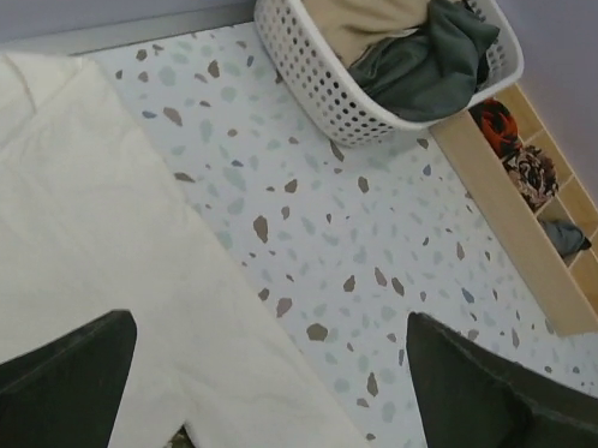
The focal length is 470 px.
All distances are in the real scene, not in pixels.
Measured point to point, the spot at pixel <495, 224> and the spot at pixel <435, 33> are 24.1 cm apart.
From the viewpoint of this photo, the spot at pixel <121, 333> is 13.5 cm away.
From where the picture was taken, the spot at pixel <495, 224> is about 58.1 cm away.
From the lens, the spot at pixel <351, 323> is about 42.2 cm away.
